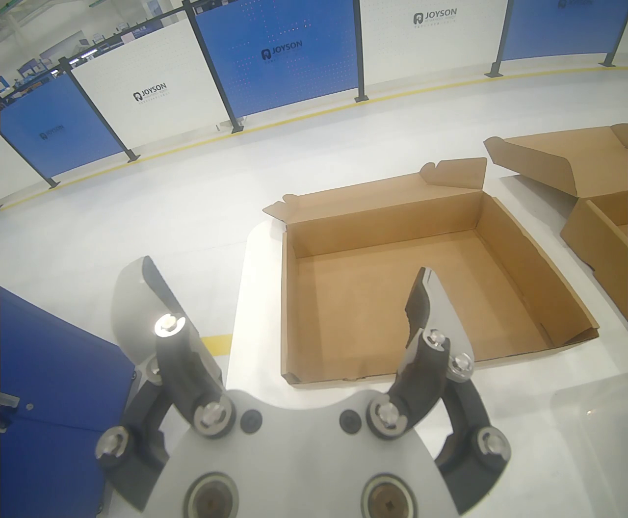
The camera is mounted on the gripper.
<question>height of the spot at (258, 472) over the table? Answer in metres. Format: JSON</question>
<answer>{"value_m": 0.252}</answer>
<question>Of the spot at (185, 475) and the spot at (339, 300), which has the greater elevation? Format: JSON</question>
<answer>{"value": "spot at (185, 475)"}</answer>
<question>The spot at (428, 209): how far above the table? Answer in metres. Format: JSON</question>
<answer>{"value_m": 0.047}</answer>
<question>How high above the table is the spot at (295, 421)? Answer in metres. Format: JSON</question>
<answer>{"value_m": 0.248}</answer>
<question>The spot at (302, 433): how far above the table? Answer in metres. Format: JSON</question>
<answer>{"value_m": 0.249}</answer>
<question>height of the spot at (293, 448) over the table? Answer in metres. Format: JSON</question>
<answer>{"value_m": 0.250}</answer>
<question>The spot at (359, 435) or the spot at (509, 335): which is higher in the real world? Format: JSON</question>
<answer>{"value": "spot at (359, 435)"}</answer>
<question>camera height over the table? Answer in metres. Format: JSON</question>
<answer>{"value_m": 0.318}</answer>
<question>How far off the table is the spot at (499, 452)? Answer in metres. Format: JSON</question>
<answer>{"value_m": 0.231}</answer>
